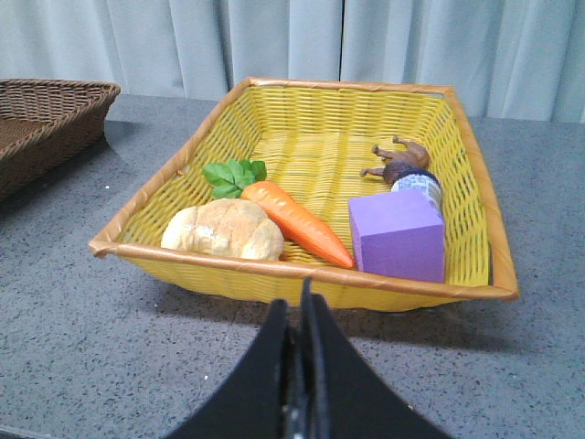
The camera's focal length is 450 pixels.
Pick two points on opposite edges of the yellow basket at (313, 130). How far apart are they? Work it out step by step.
Actual span ≈ 30.0 cm
Opposite edges: (143, 186), (497, 202)
Span in the image = √((497 - 143)² + (202 - 186)²) = 354 px
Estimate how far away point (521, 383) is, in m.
0.301
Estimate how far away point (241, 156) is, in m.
0.557
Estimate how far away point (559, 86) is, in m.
0.692
